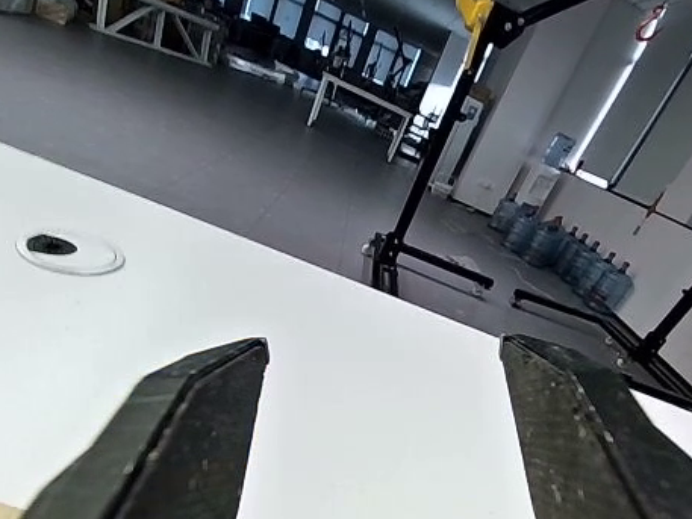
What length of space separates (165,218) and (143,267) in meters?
0.10

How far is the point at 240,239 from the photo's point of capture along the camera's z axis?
1.469 ft

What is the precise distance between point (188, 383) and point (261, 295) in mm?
298

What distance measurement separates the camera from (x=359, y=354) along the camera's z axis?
341mm

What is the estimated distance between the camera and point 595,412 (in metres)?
0.06

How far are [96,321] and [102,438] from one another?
239 mm

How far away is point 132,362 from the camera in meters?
0.25

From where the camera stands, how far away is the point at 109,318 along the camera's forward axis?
0.908 feet

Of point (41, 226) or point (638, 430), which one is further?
point (41, 226)

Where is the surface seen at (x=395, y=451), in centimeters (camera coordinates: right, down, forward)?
(2.9, 11.3, 25.6)

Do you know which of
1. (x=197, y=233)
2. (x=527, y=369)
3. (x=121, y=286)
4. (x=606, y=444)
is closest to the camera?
(x=606, y=444)

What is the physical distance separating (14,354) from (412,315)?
310mm

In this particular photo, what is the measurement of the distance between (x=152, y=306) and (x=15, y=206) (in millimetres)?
140

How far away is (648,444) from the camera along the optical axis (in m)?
0.06

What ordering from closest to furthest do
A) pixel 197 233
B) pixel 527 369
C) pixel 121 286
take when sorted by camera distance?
1. pixel 527 369
2. pixel 121 286
3. pixel 197 233

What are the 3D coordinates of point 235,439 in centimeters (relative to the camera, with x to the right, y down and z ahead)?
(-2.1, 3.3, 8.3)

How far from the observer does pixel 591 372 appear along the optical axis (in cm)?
7.0

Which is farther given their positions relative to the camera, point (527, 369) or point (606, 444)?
point (527, 369)

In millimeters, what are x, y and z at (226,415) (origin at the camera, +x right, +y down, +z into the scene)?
(-21, 28, 79)

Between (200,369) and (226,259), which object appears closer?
(200,369)

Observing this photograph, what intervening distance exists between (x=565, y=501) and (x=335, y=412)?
0.710 feet

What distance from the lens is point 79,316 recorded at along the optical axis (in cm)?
26.9

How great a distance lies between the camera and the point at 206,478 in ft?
0.23
